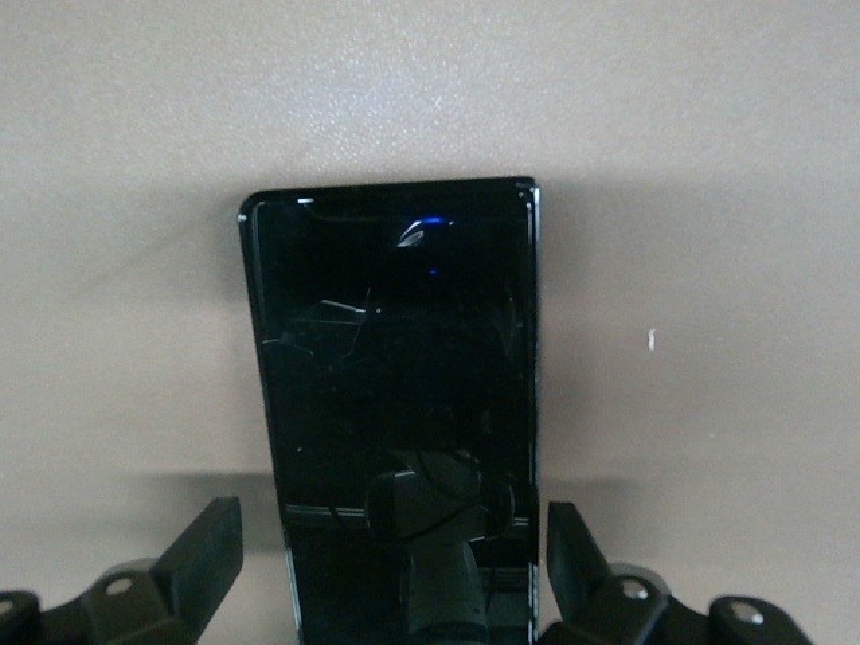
1. Determine how far the end effector tips are from the phone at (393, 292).
7.9 cm
